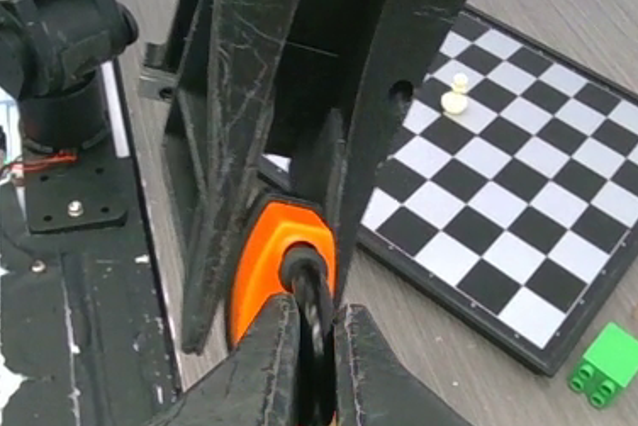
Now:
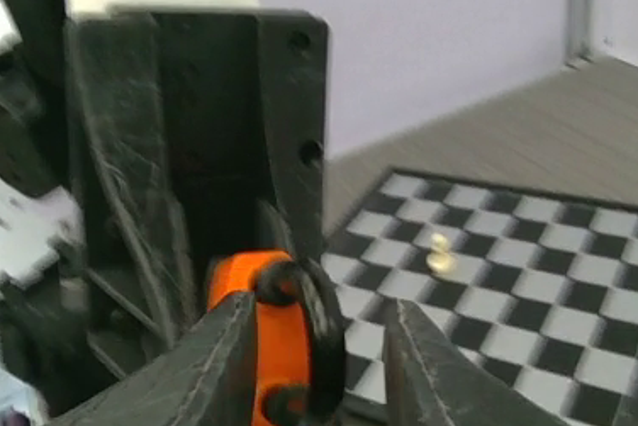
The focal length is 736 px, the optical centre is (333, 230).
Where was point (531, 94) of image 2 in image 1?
out of view
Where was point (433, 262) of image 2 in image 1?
[448, 101]
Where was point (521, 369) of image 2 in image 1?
[502, 233]
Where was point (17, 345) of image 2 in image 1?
[17, 58]
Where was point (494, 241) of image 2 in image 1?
[513, 99]
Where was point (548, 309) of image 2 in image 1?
[545, 183]
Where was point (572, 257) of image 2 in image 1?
[583, 138]
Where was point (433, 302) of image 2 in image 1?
[437, 140]
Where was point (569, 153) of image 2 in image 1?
[609, 31]
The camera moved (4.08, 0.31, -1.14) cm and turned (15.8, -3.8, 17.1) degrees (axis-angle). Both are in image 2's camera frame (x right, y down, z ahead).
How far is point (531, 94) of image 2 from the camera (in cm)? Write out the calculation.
In image 1: out of view, so can't triangulate
Estimated depth ≈ 92.6 cm
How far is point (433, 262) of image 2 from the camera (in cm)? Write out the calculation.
In image 1: (448, 101)
Lens distortion: small
Without the rotation = (448, 101) rotated by (-15.8, 3.8, -17.1) degrees = (483, 267)
Disparity in x = 483 - 433 = 50 px
Pixels from centre = 483 - 333 = 150 px
Depth = (focal length · move right - pixels from centre · move ahead) / disparity = (736 · 4.08 - 150 · (-1.14)) / 50 = (3002.88 - (-171)) / 50 = 3173.88 / 50 = 63.5 cm
